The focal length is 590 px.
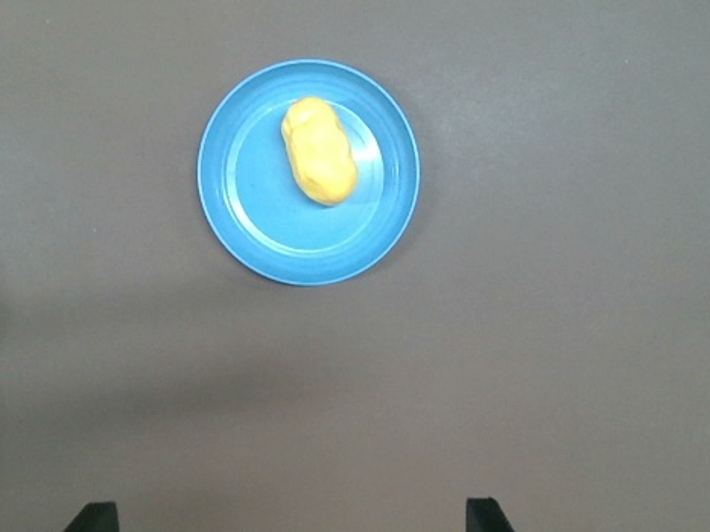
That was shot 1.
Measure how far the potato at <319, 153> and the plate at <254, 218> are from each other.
It comes to 9.2 cm.
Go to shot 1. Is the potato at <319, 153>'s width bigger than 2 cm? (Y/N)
Y
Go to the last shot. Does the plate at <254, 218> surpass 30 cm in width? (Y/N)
N
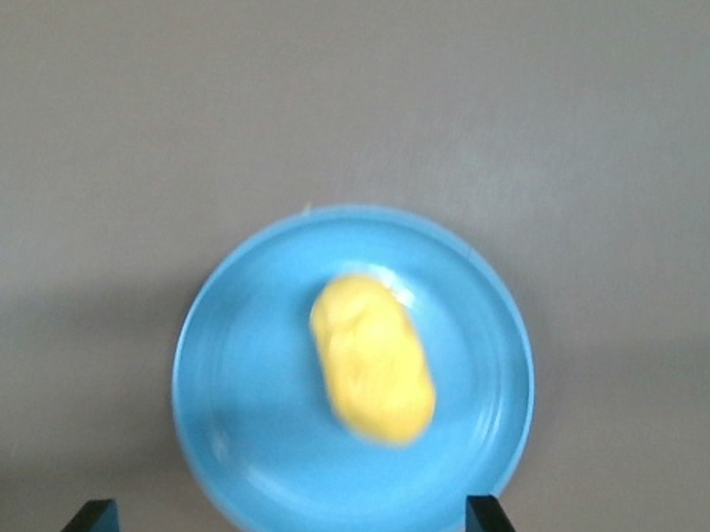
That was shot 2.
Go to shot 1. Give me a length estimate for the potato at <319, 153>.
9.4 cm, roughly.
